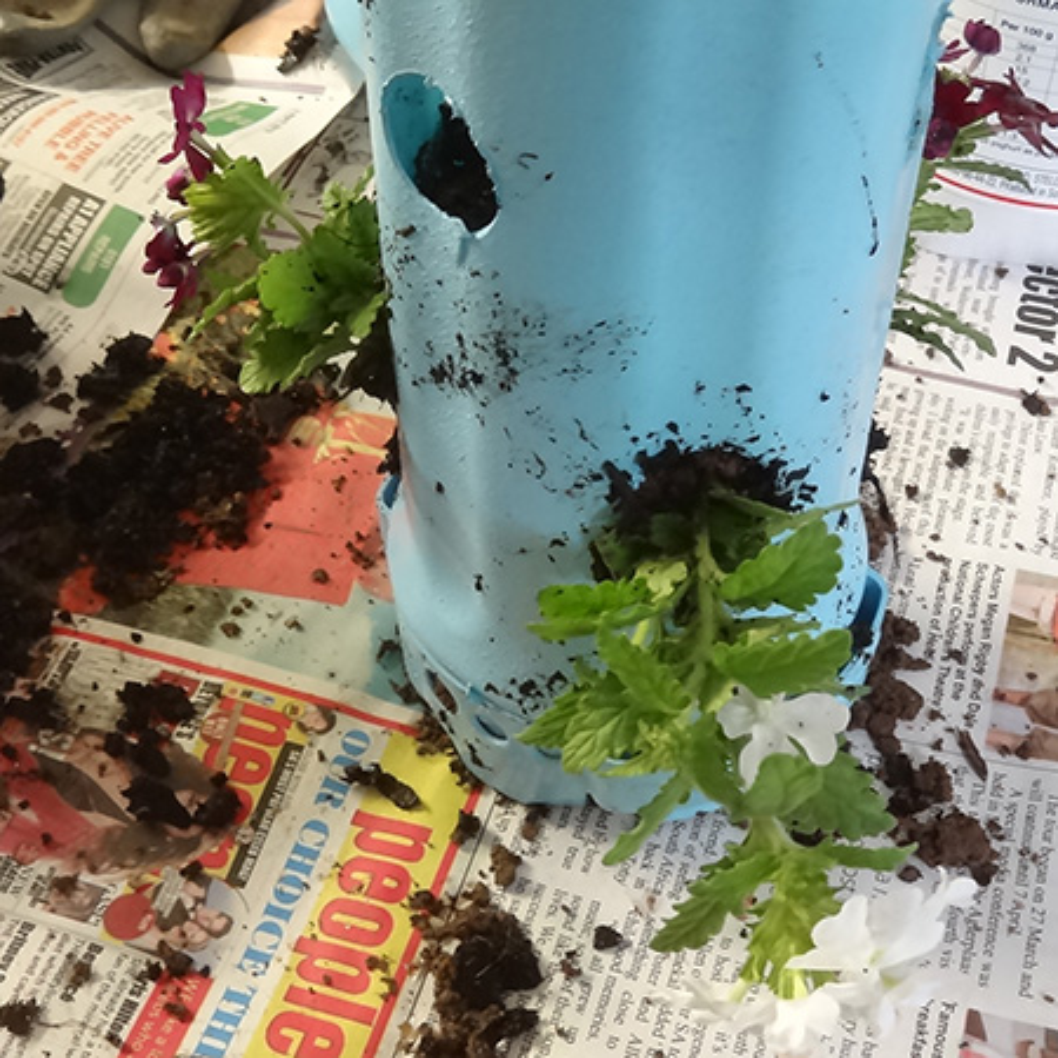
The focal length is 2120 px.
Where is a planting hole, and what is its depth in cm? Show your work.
Position in the image: (438, 149)
Opposite edges: (393, 78), (485, 226)
Size in the image = √((485 − 393)² + (226 − 78)²) = 174 px
Actual size ≈ 5.0 cm
Distance = focal length × actual size ÷ size in the image = 2120 × 5.0 ÷ 174 = 60.9 cm
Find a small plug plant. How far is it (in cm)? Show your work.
Position in the image: (278, 283)
Opposite edges: (170, 92), (349, 349)
Size in the image = √((349 − 170)² + (349 − 92)²) = 313 px
Actual size ≈ 9.9 cm
Distance = focal length × actual size ÷ size in the image = 2120 × 9.9 ÷ 313 = 67.1 cm
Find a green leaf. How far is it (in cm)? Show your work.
Position in the image: (786, 661)
Opposite edges: (718, 666), (847, 659)
Size in the image = √((847 − 718)² + (666 − 659)²) = 129 px
Actual size ≈ 3.3 cm
Distance = focal length × actual size ÷ size in the image = 2120 × 3.3 ÷ 129 = 54.2 cm
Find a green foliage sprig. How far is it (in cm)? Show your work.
Position in the image: (687, 699)
Opposite edges: (668, 516), (800, 990)
Size in the image = √((800 − 668)² + (990 − 516)²) = 492 px
Actual size ≈ 13.0 cm
Distance = focal length × actual size ÷ size in the image = 2120 × 13.0 ÷ 492 = 56.0 cm
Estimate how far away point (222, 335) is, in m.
0.928
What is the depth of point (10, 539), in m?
0.845
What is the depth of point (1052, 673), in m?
0.804
